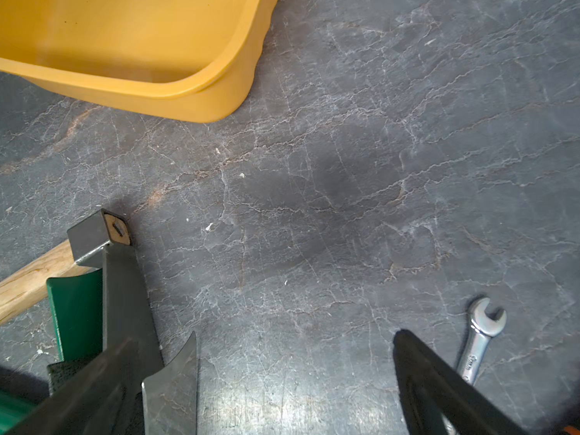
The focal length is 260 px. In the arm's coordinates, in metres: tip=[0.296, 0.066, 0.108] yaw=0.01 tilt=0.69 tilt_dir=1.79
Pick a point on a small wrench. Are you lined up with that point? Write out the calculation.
Small wrench: at (478, 338)
Going straight down, the gripper lands at: (288, 312)
Offset right in the picture ≈ 0.122 m
Offset up in the picture ≈ -0.010 m
Picture right, in the arm's axes = (cos(yaw), sin(yaw)) = (cos(0.01), sin(0.01)) = (1.000, 0.010)
Picture up, in the arm's axes = (-sin(yaw), cos(yaw)) = (-0.010, 1.000)
Move = offset right * picture right + offset up * picture up = 0.122 * (1.000, 0.010) + (-0.010) * (-0.010, 1.000) = (0.122, -0.009) m
Goal = tip + move = (0.296, 0.066) + (0.122, -0.009) = (0.418, 0.057) m
Distance to move = sqrt(0.122^2 + (-0.009)^2) = 0.122 m
Lined up (within 0.02 m)? 0.122 >= 0.02, so no
